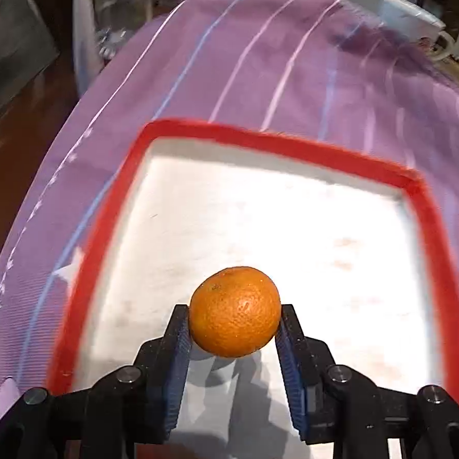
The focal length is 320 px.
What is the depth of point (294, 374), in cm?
8.5
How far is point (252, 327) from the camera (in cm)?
10.2
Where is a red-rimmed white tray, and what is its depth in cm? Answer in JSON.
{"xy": [345, 229], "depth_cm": 20.1}
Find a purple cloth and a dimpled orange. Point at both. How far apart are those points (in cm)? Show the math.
Purple cloth: at (277, 59), depth ≈ 26.4 cm
Dimpled orange: at (236, 306), depth ≈ 10.3 cm
Offset across the image ≈ 19.0 cm
Depth offset = 26.4 − 10.3 = 16.1 cm
Straight-line distance = √(offset across the image² + depth offset²) = √(19.0² + 16.1²) = 24.9 cm
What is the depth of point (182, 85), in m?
0.243
